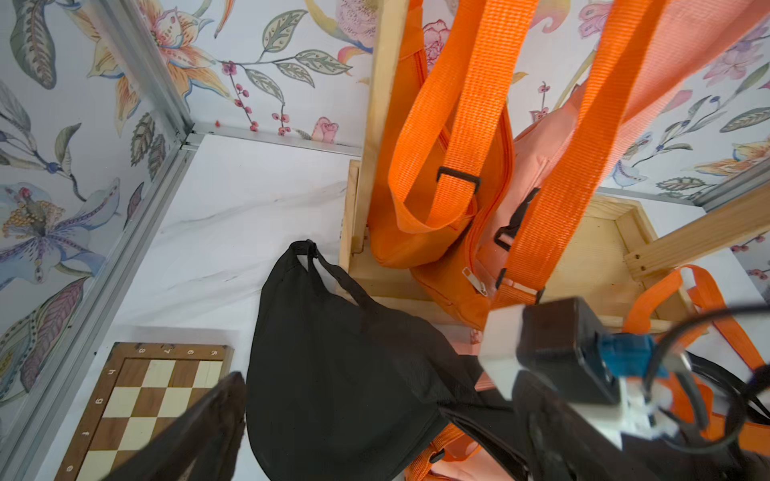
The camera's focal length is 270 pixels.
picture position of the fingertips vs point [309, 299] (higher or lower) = lower
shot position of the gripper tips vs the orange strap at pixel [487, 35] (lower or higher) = lower
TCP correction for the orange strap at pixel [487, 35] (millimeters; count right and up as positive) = (54, 110)
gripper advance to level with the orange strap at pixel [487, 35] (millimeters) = 102
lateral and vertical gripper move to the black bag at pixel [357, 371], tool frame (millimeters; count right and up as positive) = (-27, -175)
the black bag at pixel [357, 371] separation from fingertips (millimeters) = 227
